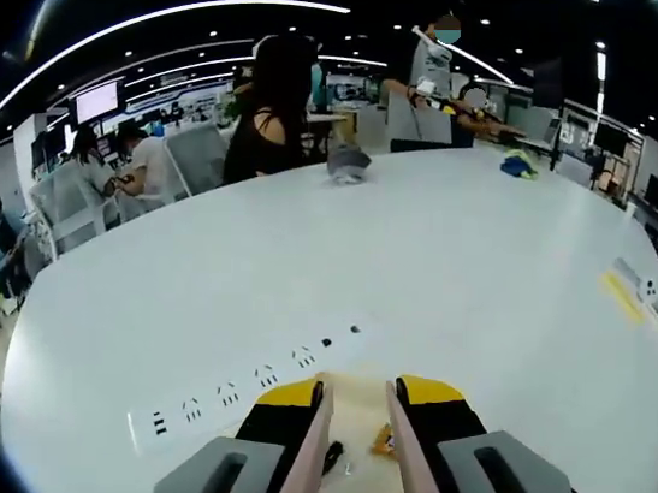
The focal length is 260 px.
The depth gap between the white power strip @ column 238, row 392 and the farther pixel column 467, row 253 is seventeen centimetres.
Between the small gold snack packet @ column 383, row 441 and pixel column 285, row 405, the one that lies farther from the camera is the small gold snack packet @ column 383, row 441.
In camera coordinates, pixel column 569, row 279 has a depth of twenty-nine centimetres.
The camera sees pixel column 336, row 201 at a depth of fifty-four centimetres.
